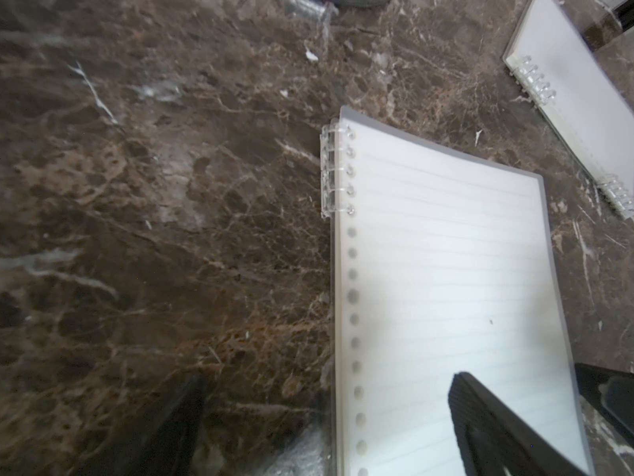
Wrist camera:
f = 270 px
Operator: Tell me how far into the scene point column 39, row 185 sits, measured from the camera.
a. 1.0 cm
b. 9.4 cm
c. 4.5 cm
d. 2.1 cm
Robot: b. 9.4 cm
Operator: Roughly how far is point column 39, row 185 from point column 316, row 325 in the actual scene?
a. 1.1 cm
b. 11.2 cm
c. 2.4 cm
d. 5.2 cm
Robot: b. 11.2 cm
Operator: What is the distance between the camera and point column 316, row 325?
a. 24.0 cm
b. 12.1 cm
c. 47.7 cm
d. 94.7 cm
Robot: b. 12.1 cm
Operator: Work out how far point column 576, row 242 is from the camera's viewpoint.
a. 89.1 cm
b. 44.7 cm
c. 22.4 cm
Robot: c. 22.4 cm
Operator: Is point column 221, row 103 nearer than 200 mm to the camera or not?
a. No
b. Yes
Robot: b. Yes
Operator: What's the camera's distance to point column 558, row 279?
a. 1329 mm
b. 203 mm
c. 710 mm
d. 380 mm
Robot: b. 203 mm
